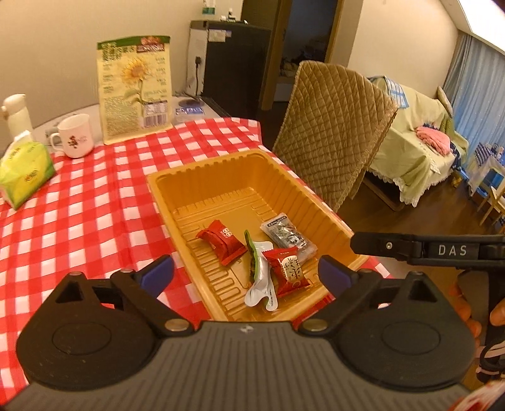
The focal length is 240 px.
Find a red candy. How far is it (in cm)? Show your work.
Location: (227, 247)
Opposite edges: (207, 227), (236, 257)
Size in pixels = sqrt((236 - 207)**2 + (257 - 227)**2) = 42 px
Real size ~ 5.9 cm
Distance = focal length * real size / size in pixels = 240 * 5.9 / 42 = 33.7 cm
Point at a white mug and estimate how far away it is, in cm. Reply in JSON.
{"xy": [74, 130], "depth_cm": 40.1}
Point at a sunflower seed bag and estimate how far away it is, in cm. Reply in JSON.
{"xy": [134, 66], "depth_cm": 46.8}
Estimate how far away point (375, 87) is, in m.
0.64
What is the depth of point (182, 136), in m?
0.56
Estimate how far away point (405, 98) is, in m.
1.69
